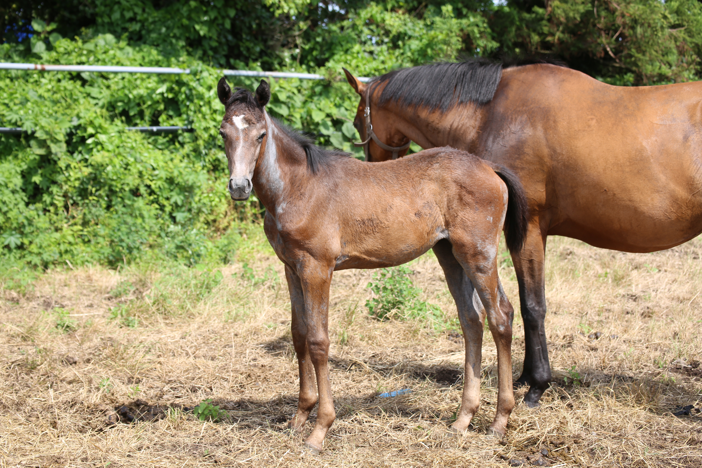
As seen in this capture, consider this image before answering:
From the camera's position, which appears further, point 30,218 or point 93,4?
point 93,4

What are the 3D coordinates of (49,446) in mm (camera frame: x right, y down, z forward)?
(-1836, 1292, 3223)

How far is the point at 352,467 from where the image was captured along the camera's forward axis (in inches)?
119

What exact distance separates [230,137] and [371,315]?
286 centimetres

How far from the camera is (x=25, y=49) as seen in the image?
26.7 feet

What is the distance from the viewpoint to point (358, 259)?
11.0ft

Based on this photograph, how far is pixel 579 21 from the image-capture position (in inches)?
396

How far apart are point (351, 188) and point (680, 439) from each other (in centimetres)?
263

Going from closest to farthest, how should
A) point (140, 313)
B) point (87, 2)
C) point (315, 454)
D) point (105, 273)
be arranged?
point (315, 454) < point (140, 313) < point (105, 273) < point (87, 2)

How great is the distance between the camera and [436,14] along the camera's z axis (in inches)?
418

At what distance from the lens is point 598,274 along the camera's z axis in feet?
21.1

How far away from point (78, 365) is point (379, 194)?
9.43 feet

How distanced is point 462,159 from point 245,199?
146 centimetres

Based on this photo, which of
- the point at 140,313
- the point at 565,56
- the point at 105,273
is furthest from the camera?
the point at 565,56

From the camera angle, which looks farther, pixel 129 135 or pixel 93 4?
pixel 93 4

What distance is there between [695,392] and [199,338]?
4.12 meters

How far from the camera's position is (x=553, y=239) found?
788 centimetres

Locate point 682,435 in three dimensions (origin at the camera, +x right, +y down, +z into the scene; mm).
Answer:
(2129, 1296, 3396)

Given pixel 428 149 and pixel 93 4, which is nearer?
pixel 428 149

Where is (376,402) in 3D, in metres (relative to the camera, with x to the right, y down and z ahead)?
(0.19, 1.25, 3.92)

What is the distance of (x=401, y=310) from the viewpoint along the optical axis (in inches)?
208

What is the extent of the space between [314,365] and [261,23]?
7.96 meters

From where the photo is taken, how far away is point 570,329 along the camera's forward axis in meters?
5.08
